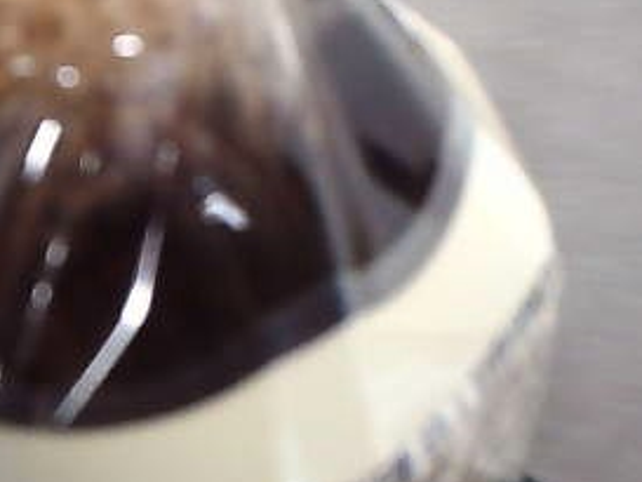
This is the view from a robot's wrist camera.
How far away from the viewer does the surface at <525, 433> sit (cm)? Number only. 22.8
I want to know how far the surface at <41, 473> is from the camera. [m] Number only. 0.057
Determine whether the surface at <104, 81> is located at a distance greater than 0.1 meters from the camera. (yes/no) Yes.
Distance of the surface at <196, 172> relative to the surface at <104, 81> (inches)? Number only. 1.2
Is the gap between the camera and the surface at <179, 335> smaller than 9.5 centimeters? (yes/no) No.
